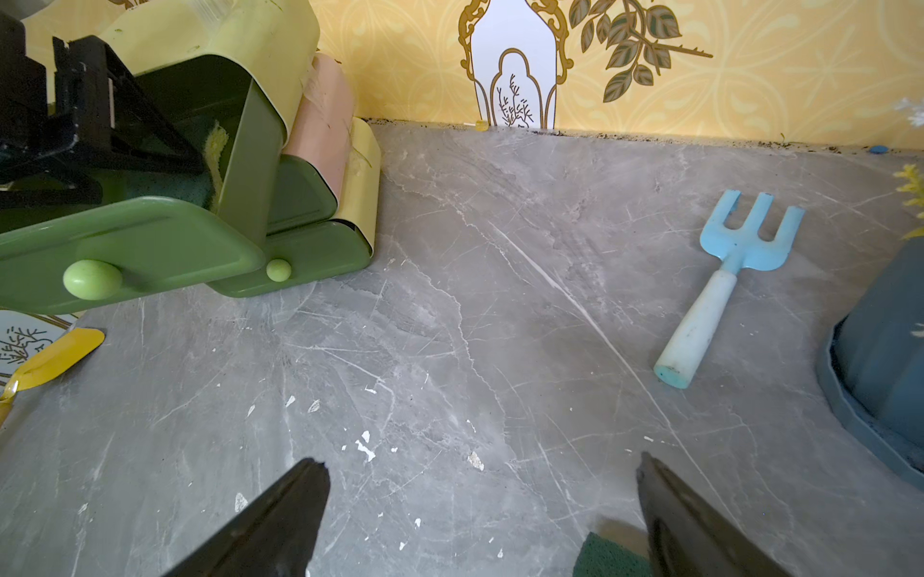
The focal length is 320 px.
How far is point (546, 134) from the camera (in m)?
0.498
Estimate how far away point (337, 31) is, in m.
0.521
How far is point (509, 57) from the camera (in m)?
0.449
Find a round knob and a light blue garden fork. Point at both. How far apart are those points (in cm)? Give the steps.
Round knob: at (91, 277), depth ~ 19.6 cm
Light blue garden fork: at (739, 247), depth ~ 28.3 cm
Difference in the image plane ~ 46.4 cm
Depth difference = 28.3 - 19.6 = 8.7 cm
Total distance = sqrt(difference in the image plane**2 + depth difference**2) = sqrt(46.4**2 + 8.7**2) = 47.2 cm
